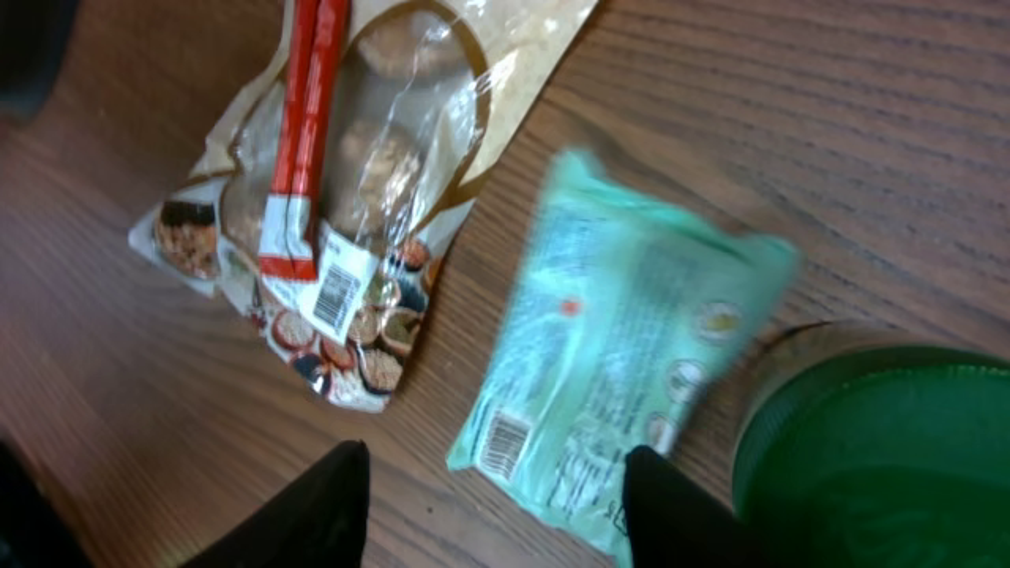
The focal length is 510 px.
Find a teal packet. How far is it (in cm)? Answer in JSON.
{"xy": [647, 294], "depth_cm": 16.0}
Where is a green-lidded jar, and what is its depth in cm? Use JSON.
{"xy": [871, 463], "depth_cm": 8.1}
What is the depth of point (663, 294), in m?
0.157
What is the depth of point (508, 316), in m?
0.185
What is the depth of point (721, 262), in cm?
15.1
